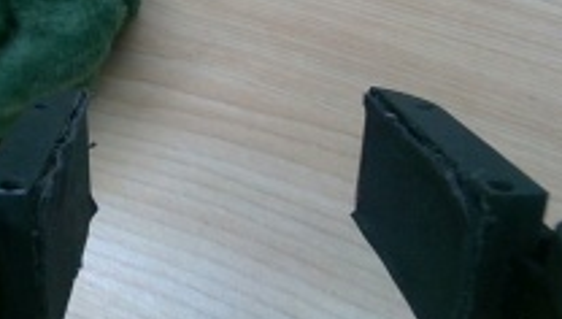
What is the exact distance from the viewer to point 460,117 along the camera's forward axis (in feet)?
0.668

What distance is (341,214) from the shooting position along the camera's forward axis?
0.184m

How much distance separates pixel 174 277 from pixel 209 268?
0.010 metres

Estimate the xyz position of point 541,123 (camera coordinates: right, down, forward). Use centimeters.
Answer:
(8.1, -1.2, 20.3)

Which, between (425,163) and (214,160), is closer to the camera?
(425,163)

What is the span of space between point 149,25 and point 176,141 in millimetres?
58

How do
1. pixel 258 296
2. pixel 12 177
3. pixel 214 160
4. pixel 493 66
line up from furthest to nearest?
pixel 493 66
pixel 214 160
pixel 258 296
pixel 12 177

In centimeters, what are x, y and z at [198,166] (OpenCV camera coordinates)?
(-2.7, 0.2, 19.2)

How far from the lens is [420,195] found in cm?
9.0

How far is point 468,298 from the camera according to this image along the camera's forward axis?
81mm

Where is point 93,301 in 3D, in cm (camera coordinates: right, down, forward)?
(-5.4, 4.1, 16.8)

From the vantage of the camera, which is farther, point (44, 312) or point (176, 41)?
point (176, 41)

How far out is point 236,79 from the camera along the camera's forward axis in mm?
211

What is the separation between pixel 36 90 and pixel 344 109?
0.333 ft

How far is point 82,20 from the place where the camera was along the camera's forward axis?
0.170 meters

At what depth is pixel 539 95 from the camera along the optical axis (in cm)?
20.9

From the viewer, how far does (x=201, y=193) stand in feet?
0.613

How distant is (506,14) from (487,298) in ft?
0.566

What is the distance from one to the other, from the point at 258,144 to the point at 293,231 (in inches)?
1.27

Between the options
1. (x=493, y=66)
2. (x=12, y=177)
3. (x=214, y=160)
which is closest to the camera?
(x=12, y=177)

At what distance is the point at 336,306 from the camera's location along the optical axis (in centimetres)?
17.0
